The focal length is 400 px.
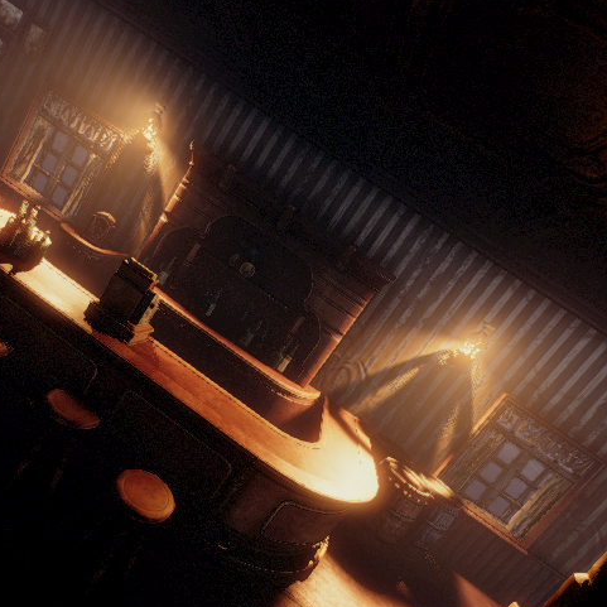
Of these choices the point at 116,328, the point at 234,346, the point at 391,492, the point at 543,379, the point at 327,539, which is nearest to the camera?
the point at 116,328

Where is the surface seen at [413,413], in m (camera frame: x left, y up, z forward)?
(-1.53, -1.58, 5.79)

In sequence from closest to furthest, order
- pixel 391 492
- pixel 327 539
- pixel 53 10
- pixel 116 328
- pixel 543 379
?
pixel 116 328
pixel 327 539
pixel 391 492
pixel 543 379
pixel 53 10

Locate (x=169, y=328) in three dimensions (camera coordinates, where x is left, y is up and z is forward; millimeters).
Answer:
(1777, -346, 5172)

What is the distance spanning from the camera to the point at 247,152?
5.85 m

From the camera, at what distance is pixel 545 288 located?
555 centimetres

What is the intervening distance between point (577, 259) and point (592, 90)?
2.53 m

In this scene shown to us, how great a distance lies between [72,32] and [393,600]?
28.1 feet

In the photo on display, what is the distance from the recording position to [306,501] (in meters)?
3.21

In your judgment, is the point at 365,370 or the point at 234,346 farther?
the point at 365,370

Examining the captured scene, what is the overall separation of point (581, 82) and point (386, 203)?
3355 millimetres

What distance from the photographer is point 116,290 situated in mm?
3330

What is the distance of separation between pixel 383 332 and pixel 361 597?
3204 millimetres

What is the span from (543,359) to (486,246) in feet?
5.49

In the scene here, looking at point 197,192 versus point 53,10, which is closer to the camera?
point 197,192

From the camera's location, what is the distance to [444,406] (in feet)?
18.9

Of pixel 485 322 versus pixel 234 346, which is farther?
pixel 485 322

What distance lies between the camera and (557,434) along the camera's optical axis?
557 centimetres

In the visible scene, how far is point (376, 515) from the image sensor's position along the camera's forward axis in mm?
4429

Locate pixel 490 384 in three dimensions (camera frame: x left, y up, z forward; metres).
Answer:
(-2.51, -1.13, 5.69)

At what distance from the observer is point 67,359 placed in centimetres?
316

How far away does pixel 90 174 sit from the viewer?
601 cm

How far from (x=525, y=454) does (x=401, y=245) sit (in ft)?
10.9
